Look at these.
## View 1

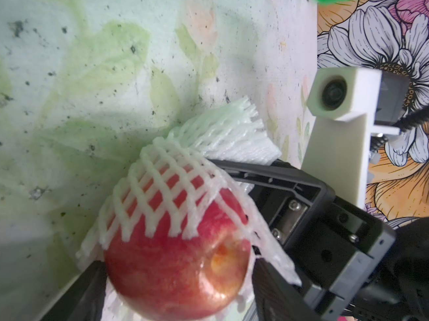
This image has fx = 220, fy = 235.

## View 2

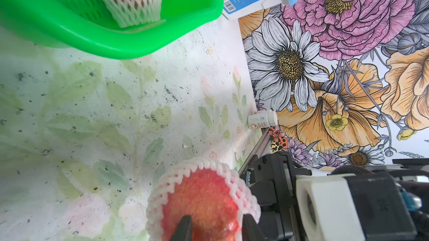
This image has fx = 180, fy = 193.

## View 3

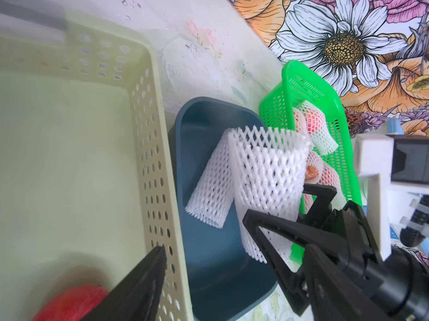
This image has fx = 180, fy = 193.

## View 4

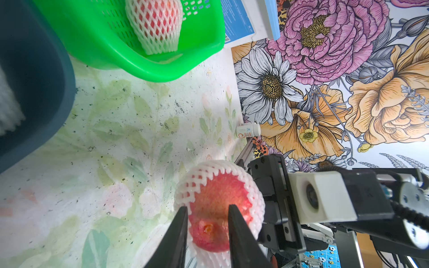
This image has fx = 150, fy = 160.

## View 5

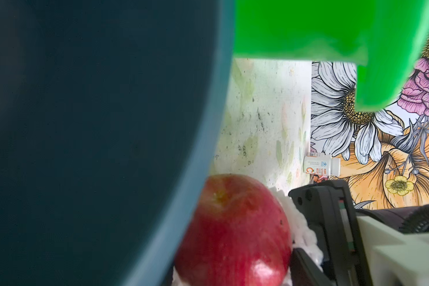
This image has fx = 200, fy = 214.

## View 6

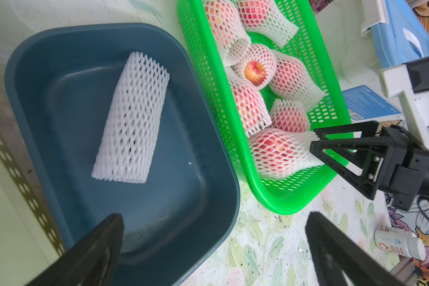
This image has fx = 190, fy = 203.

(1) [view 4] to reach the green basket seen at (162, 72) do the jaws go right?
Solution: No.
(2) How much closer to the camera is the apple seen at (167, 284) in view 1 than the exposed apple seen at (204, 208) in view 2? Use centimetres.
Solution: 2.7 cm.
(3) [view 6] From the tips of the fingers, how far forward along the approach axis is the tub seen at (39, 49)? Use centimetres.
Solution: 11.1 cm.
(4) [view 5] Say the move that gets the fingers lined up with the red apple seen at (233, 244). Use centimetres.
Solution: Left 0.1 cm; up 1.6 cm.
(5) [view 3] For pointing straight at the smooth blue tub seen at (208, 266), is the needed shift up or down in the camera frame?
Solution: Down.
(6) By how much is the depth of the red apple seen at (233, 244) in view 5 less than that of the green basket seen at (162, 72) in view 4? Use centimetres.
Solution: 4.4 cm.
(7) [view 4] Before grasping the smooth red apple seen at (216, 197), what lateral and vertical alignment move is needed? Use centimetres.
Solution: Right 0.4 cm; up 0.2 cm.
